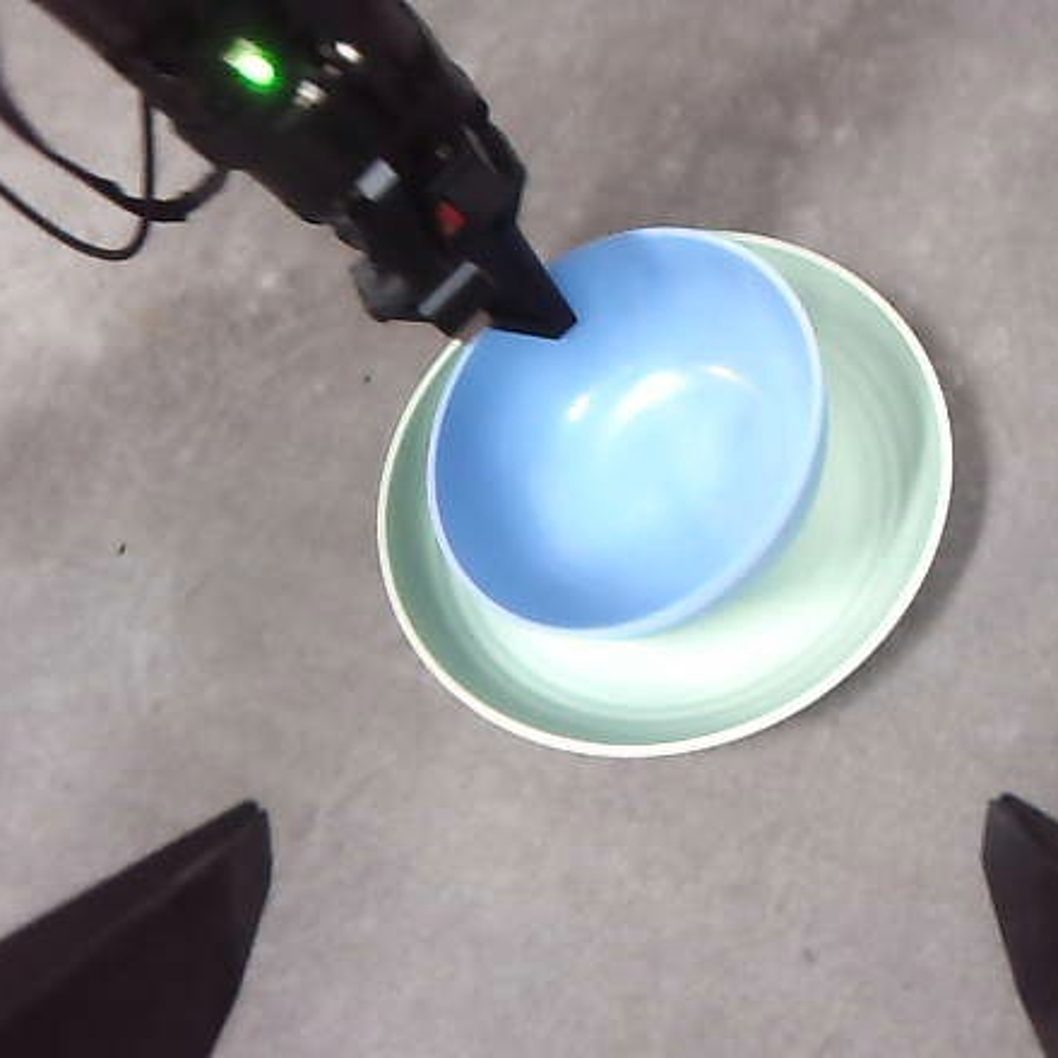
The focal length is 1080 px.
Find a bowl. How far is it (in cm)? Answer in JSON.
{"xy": [626, 462], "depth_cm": 39.4}
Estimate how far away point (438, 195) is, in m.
0.306
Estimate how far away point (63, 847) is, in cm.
39.9
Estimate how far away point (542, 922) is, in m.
0.345
